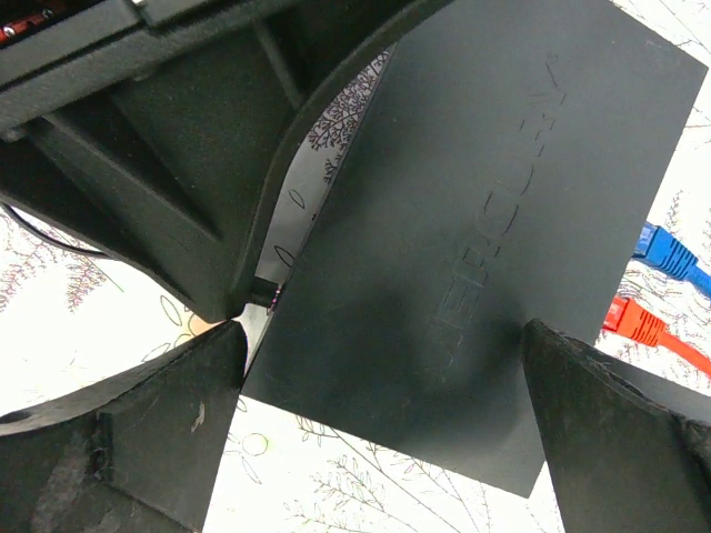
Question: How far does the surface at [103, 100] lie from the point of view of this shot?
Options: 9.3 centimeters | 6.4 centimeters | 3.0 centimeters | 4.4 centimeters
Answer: 9.3 centimeters

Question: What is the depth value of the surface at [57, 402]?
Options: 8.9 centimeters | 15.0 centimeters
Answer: 8.9 centimeters

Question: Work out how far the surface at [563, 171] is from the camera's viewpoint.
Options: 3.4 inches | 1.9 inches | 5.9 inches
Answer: 5.9 inches

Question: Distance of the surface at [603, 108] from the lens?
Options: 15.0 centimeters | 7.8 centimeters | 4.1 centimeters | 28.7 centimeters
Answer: 15.0 centimeters

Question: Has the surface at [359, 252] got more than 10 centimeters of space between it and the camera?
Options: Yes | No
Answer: Yes

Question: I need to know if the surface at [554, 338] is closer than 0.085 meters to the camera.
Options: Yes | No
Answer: No

